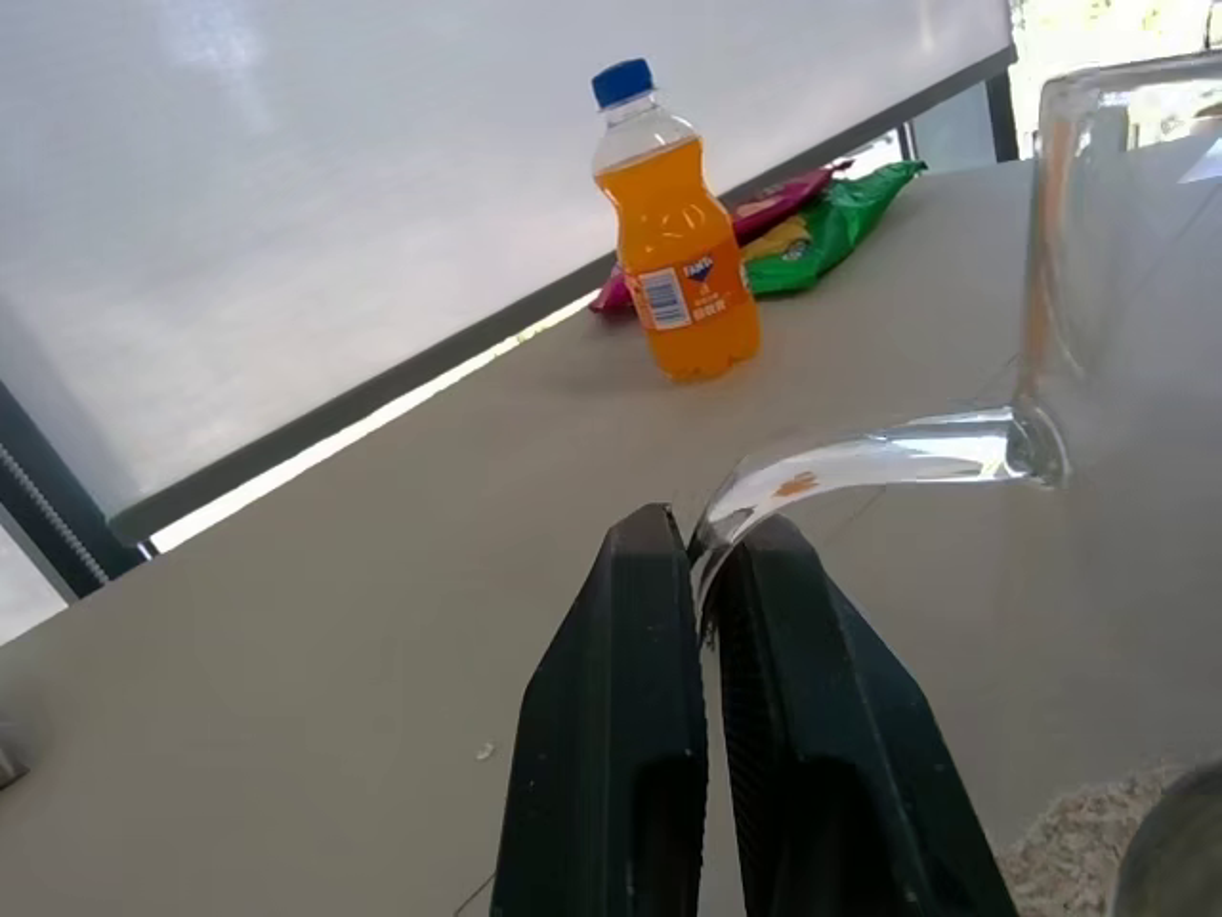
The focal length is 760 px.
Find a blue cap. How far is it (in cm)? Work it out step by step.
Pixel: (623, 83)
Edge pixels: (594, 93), (650, 69)
Size in the image = √((650 − 594)² + (93 − 69)²) = 61 px
Actual size ≈ 2.9 cm
Distance from the camera = focal length × actual size ÷ size in the image = 760 × 2.9 ÷ 61 = 36.1 cm
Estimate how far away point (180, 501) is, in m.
0.61
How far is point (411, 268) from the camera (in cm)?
71.1
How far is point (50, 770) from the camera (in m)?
0.29
